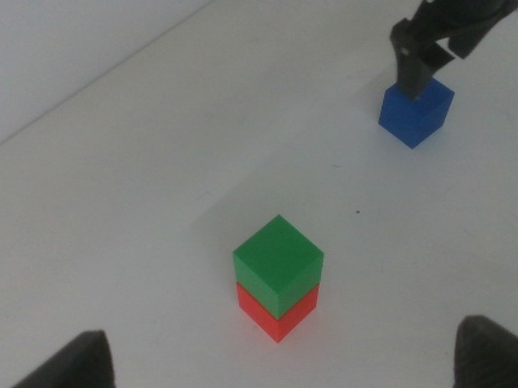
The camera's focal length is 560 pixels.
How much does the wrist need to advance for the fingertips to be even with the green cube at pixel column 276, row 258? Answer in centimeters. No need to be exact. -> 27 centimeters or so.
